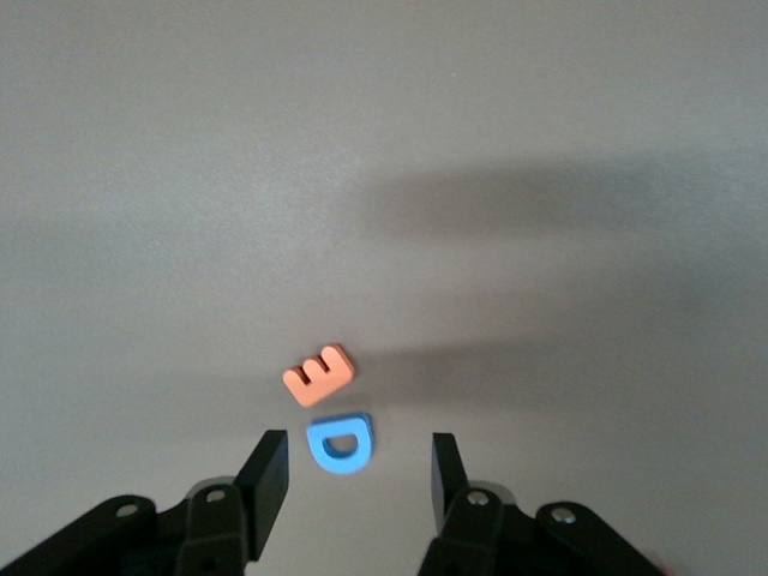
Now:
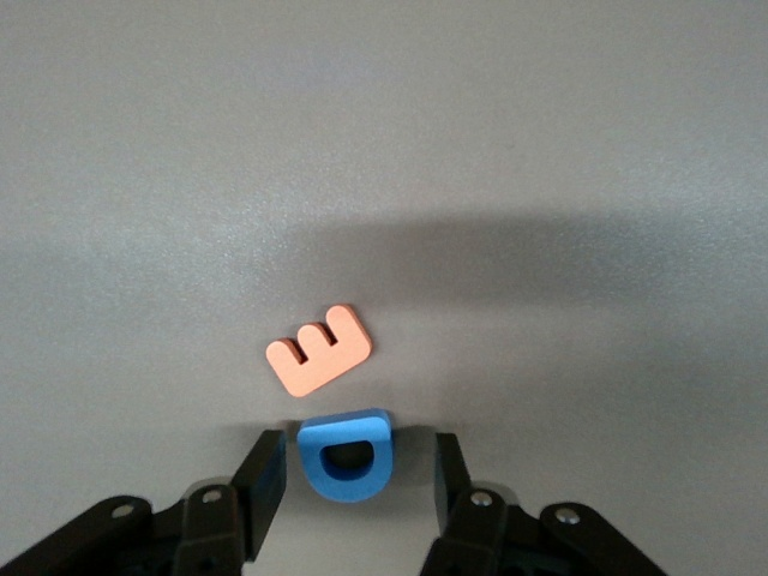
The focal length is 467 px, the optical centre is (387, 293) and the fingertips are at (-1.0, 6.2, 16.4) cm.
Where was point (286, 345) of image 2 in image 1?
[295, 372]
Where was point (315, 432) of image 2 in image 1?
[318, 428]
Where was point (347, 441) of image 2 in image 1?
[340, 434]
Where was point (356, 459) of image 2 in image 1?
[346, 446]
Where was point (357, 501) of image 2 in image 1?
[348, 472]
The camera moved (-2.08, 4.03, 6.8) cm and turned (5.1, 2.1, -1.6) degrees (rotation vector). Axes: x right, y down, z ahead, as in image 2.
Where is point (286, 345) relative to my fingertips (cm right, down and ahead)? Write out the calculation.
In image 1: (295, 372)
Lens distortion: small
With the camera's turn undone = (295, 372) rotated by (-5.1, -2.1, 1.6) degrees = (272, 413)
Shift in y = 413 - 345 = 68 px
Pixels from centre = 413 - 293 = 120 px
Depth = (focal length · move down - pixels from centre · move ahead) / shift = (467 · 4.03 - 120 · 6.8) / 68 = (1882.01 - 816) / 68 = 1066.01 / 68 = 15.7 cm
Right of the camera = (x - centre x) · depth / focal length = (286 - 387) · 15.7 / 467 = -3.4 cm
Down from the camera = (y - centre y) · depth / focal length = (345 - 293) · 15.7 / 467 = 1.7 cm
Offset = (right, down, depth) - fingertips = (-3.4, 1.7, 15.7) - (-1.0, 6.2, 16.4) = (-2.4, -4.5, -0.7) cm
If I closed now, would that point be between the fingertips? no
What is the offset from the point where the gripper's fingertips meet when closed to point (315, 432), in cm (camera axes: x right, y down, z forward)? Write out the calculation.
In image 1: (318, 428)
Lens distortion: small
With the camera's turn undone = (318, 428) rotated by (-5.1, -2.1, 1.6) degrees = (294, 473)
Shift in y = 473 - 432 = 41 px
Pixels from centre = 473 - 293 = 180 px
Depth = (focal length · move down - pixels from centre · move ahead) / shift = (467 · 4.03 - 180 · 6.8) / 41 = (1882.01 - 1224) / 41 = 658.01 / 41 = 16.0 cm
Right of the camera = (x - centre x) · depth / focal length = (315 - 387) · 16.0 / 467 = -2.5 cm
Down from the camera = (y - centre y) · depth / focal length = (432 - 293) · 16.0 / 467 = 4.8 cm
Offset = (right, down, depth) - fingertips = (-2.5, 4.8, 16.0) - (-1.0, 6.2, 16.4) = (-1.5, -1.4, -0.4) cm
If I closed now, would that point be between the fingertips? maybe
